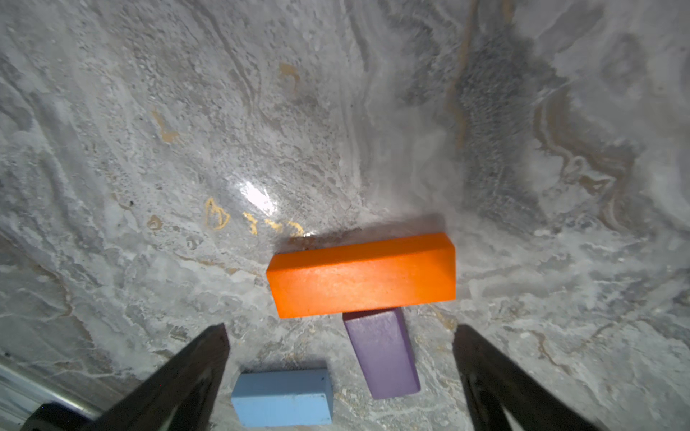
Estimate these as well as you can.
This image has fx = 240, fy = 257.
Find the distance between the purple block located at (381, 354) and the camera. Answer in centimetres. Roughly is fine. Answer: About 13 centimetres
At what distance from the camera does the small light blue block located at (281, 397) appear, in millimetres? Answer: About 152 millimetres
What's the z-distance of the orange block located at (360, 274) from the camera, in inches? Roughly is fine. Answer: About 5 inches
